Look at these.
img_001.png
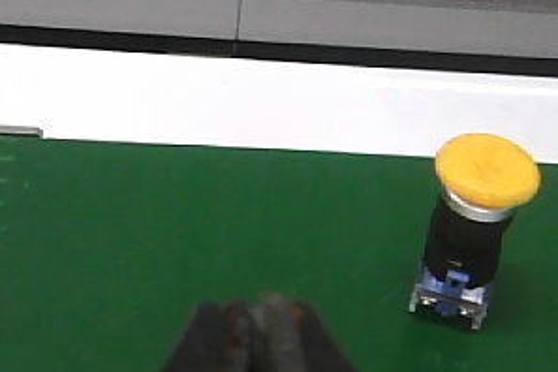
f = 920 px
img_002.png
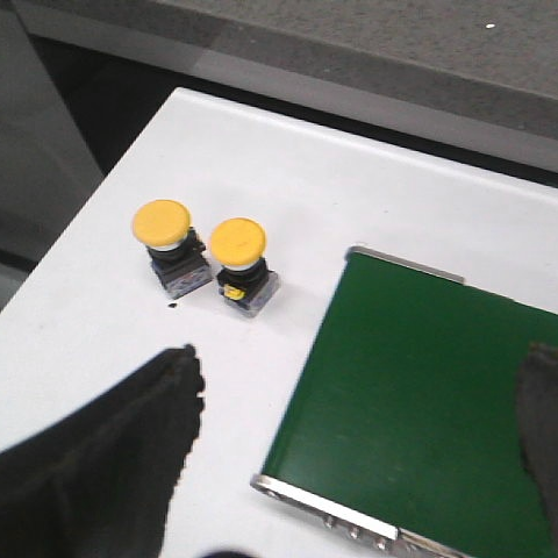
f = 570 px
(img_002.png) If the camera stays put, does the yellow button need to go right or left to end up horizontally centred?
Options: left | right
right
